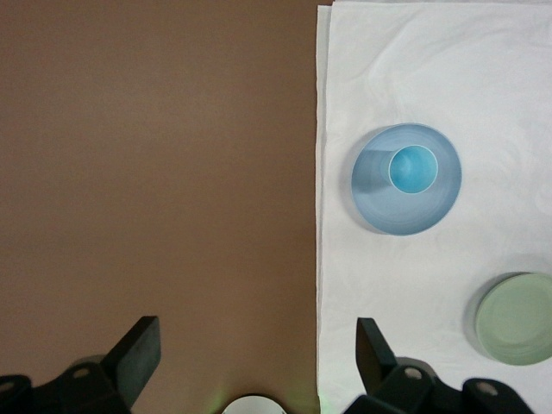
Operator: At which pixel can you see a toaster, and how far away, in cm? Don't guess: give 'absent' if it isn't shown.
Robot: absent
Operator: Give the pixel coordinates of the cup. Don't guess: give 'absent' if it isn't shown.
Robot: [411, 168]
